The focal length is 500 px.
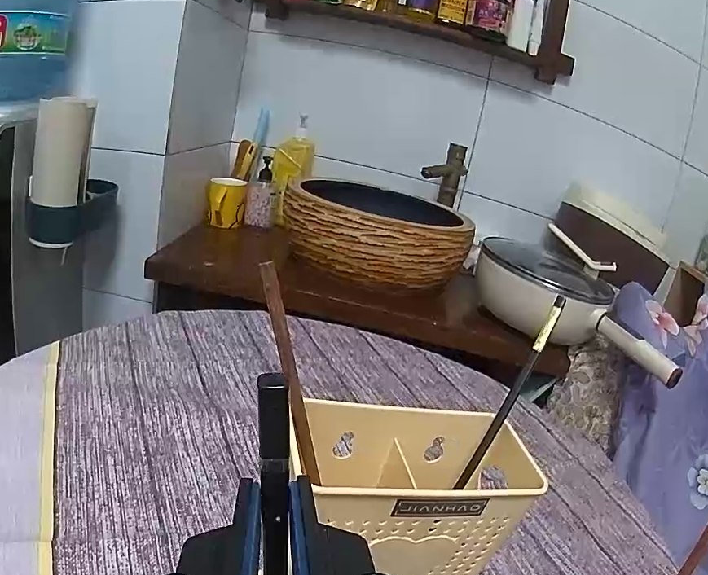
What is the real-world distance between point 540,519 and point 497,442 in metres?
0.216

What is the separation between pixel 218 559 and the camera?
7.6 cm

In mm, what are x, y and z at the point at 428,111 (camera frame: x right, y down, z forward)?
(192, -432, 1168)

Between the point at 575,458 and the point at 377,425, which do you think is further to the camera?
the point at 575,458

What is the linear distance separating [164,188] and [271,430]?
2.814 feet

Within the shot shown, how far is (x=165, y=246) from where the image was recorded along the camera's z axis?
915mm

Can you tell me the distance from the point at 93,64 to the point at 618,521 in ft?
3.525

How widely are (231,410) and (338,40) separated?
982 millimetres

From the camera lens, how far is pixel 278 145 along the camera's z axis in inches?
47.72

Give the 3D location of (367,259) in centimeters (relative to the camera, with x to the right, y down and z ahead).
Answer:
(2.3, -4.8, 85.9)

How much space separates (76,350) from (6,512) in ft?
0.835

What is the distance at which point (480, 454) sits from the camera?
0.292 meters

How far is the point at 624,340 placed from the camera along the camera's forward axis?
767 millimetres

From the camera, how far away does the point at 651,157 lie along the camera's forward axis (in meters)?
1.156

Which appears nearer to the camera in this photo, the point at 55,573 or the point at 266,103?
the point at 55,573

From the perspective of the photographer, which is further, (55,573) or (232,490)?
(232,490)

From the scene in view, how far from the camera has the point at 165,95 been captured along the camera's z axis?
0.802 m

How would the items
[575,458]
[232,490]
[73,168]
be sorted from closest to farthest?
[232,490]
[575,458]
[73,168]

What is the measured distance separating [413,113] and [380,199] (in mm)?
245

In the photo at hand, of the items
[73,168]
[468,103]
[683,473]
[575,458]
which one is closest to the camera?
[575,458]

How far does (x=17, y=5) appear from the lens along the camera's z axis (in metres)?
0.553

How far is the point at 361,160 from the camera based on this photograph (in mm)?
1216

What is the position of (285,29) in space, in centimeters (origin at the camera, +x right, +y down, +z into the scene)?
(-14.3, -64.6, 111.8)
